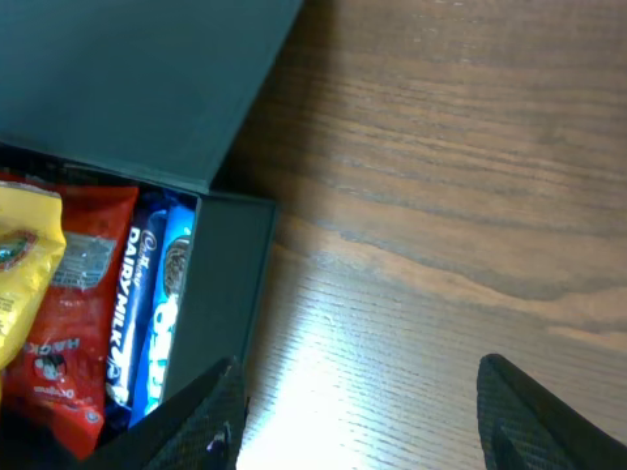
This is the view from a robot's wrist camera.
Suppose the blue packet at (x=145, y=236) gets towed away from the yellow packet at (x=3, y=242). Which side of the blue packet at (x=145, y=236) is at the back, left or right? -> left
Which piece, right or left, would the lid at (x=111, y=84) land in if the picture were sliced top to bottom at a point between the yellow packet at (x=3, y=242) and the lid? -> right
If the wrist camera were remounted upside down, on which side of the gripper would the lid show up in its photos, left or right? -> right
If a left-to-right scan line sweeps across the photo, does it pass the gripper before or after the blue packet at (x=145, y=236)? -> after
